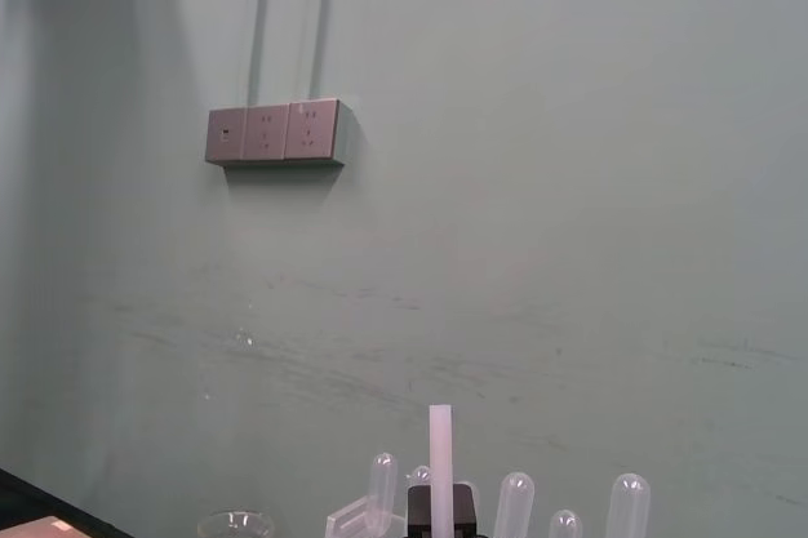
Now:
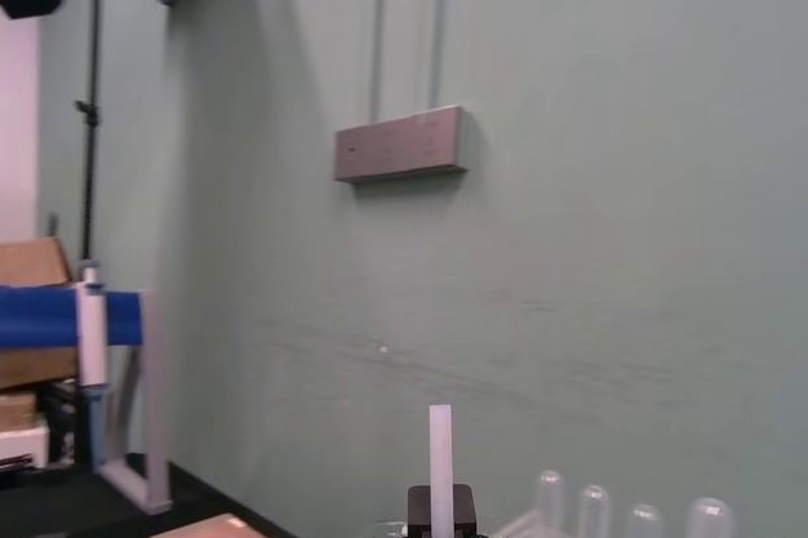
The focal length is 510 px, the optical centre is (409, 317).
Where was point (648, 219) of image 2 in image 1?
[507, 228]
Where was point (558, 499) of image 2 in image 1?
[390, 481]
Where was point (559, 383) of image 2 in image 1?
[421, 379]
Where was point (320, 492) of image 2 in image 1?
[175, 492]
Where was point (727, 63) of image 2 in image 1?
[578, 94]
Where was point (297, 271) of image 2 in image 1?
[159, 255]
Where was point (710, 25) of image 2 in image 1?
[566, 57]
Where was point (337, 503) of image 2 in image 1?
[193, 504]
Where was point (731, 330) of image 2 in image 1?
[571, 333]
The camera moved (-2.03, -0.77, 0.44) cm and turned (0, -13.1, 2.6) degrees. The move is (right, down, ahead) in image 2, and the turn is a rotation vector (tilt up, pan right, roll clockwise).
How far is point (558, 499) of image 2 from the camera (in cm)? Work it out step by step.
Same point in image 1: (390, 481)
Lens distortion: small
With the camera's turn undone = (390, 481) rotated by (0, 13.1, -2.6) degrees = (515, 482)
Shift in x = 515 - 558 = -43 px
Pixels from centre = 515 - 409 = 106 px
Depth = (focal length × move right - pixels from centre × move ahead) / shift = (510 × (-2.03) - 106 × 0.44) / (-43) = (-1035.3 - 46.64) / (-43) = -1081.94 / (-43) = 25.2 cm
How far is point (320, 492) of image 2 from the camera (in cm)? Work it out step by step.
Same point in image 1: (175, 492)
Lens distortion: small
With the camera's turn undone = (175, 492) rotated by (0, 13.1, -2.6) degrees = (312, 487)
Shift in x = 312 - 320 = -8 px, too small to triangulate
Depth ≈ 99.0 cm
